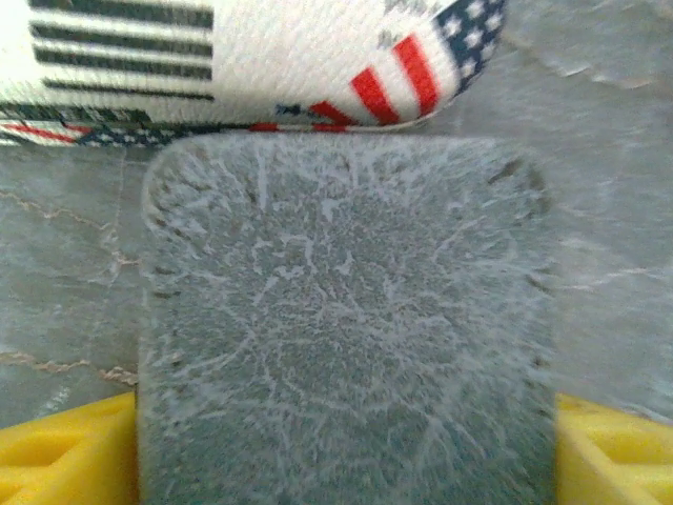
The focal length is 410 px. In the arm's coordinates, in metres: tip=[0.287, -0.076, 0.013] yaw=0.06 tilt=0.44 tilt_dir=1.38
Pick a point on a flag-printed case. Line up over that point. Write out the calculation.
Flag-printed case: at (262, 63)
Spot straight below the gripper: (336, 406)
Gap right in the image ~ -0.013 m
Gap up in the image ~ 0.062 m
Image right, in the arm's axes = (cos(yaw), sin(yaw)) = (cos(0.06), sin(0.06)) = (0.998, 0.060)
Image up, in the arm's axes = (-sin(yaw), cos(yaw)) = (-0.060, 0.998)
Move = gap right * image right + gap up * image up = -0.013 * (0.998, 0.060) + 0.062 * (-0.060, 0.998) = (-0.017, 0.061) m
Target = tip + move = (0.287, -0.076) + (-0.017, 0.061) = (0.270, -0.015) m
Length of the move = sqrt((-0.017)**2 + 0.061**2) = 0.063 m
Already lined up (within 0.02 m)? 0.063 >= 0.02, so no
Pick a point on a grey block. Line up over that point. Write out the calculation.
Grey block: at (348, 316)
Spot straight below the gripper: (336, 406)
Gap right in the image ~ -0.001 m
Gap up in the image ~ 0.026 m
Image right, in the arm's axes = (cos(yaw), sin(yaw)) = (cos(0.06), sin(0.06)) = (0.998, 0.060)
Image up, in the arm's axes = (-sin(yaw), cos(yaw)) = (-0.060, 0.998)
Move = gap right * image right + gap up * image up = -0.001 * (0.998, 0.060) + 0.026 * (-0.060, 0.998) = (-0.003, 0.026) m
Target = tip + move = (0.287, -0.076) + (-0.003, 0.026) = (0.284, -0.050) m
Length of the move = sqrt((-0.003)**2 + 0.026**2) = 0.026 m
Already lined up (within 0.02 m)? 0.026 >= 0.02, so no
